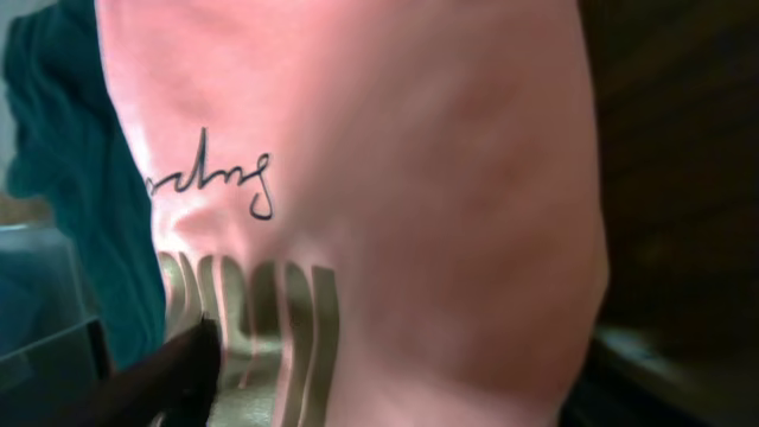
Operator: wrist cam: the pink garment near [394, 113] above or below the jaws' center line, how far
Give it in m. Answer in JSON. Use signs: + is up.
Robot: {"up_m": 0.056}
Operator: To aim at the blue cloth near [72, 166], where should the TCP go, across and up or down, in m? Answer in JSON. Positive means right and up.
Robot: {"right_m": -0.134, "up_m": 0.019}
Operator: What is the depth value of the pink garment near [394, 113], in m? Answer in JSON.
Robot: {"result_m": 0.080}
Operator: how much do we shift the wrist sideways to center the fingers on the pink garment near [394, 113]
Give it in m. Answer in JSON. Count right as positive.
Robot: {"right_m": 0.004}
